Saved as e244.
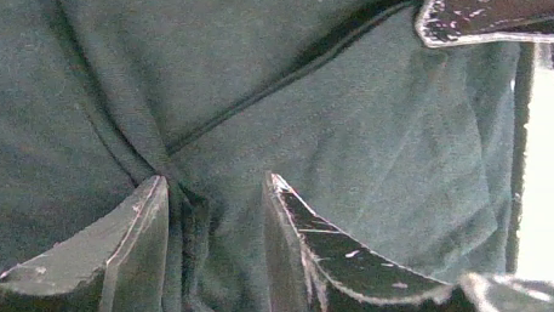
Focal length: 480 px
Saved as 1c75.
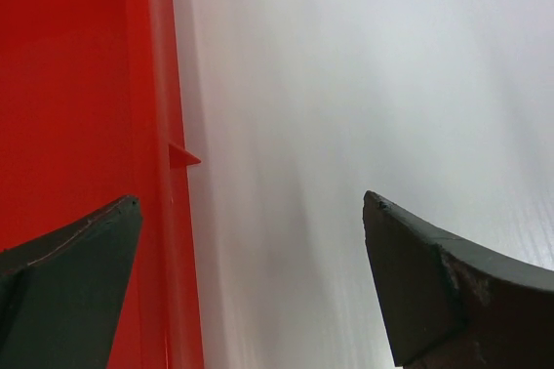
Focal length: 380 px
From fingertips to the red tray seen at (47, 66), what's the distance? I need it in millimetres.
roughly 248 millimeters
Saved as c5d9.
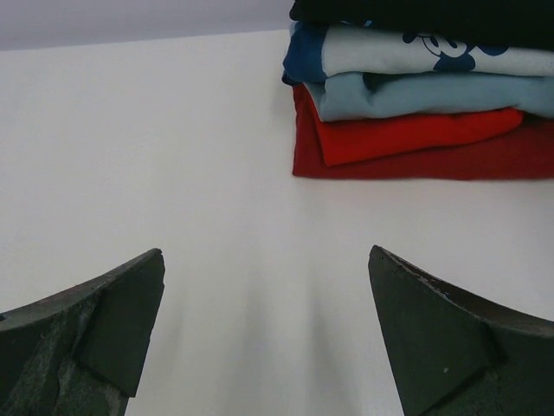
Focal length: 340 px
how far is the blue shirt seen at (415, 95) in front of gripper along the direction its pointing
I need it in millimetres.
roughly 162 millimeters
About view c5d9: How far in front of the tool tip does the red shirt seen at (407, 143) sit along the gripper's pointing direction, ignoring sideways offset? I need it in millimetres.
roughly 146 millimeters
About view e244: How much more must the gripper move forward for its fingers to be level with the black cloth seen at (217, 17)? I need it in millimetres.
roughly 53 millimeters
